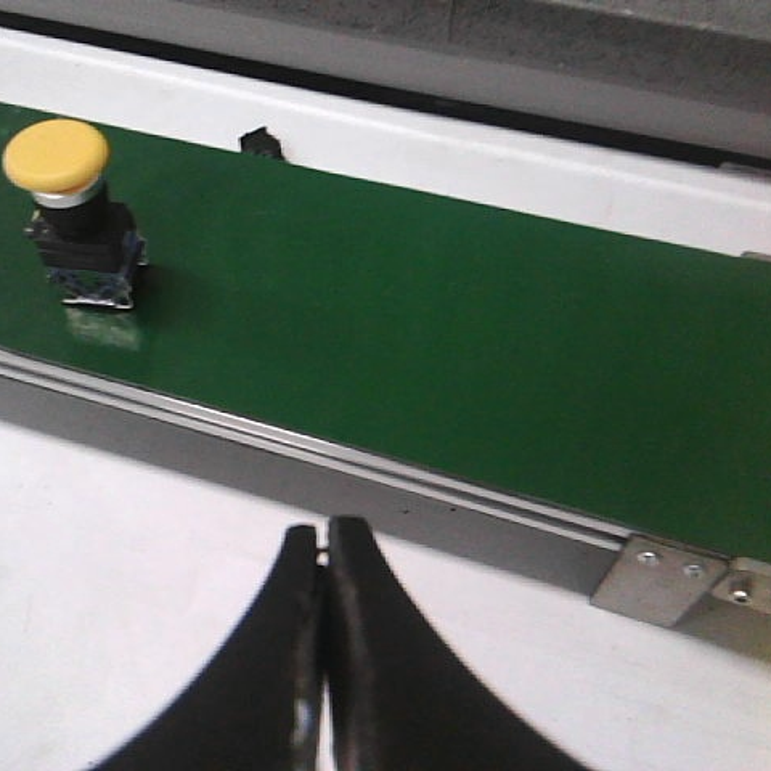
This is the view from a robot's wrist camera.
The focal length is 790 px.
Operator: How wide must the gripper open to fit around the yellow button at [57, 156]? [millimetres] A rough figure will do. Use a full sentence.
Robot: A grasp on the yellow button at [57, 156] requires a jaw opening of about 36 millimetres.
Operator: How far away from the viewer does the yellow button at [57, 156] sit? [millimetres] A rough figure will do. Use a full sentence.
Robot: The distance between the lens and the yellow button at [57, 156] is 282 millimetres.
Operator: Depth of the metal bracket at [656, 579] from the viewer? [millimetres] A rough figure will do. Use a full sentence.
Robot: The camera is separated from the metal bracket at [656, 579] by 298 millimetres.
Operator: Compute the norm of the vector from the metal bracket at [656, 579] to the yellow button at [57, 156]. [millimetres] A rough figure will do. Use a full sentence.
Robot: The distance of the metal bracket at [656, 579] from the yellow button at [57, 156] is about 268 millimetres.
